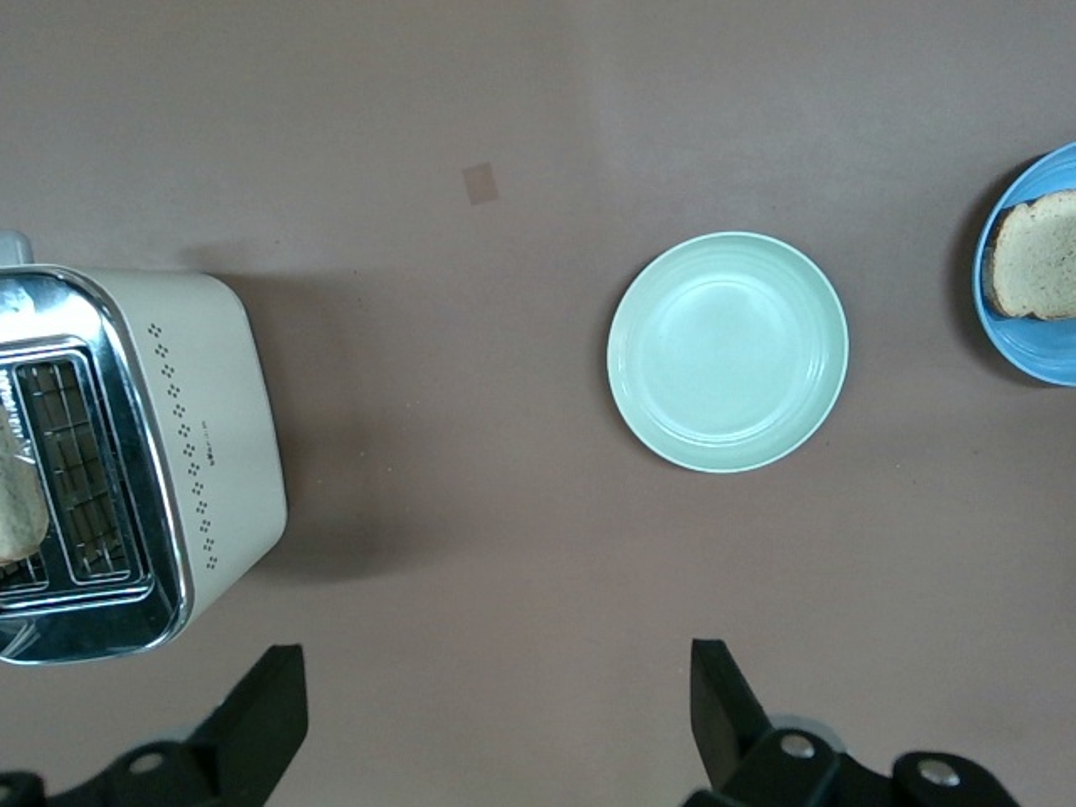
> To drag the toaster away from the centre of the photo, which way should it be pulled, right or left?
left
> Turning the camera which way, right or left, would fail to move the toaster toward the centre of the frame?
right
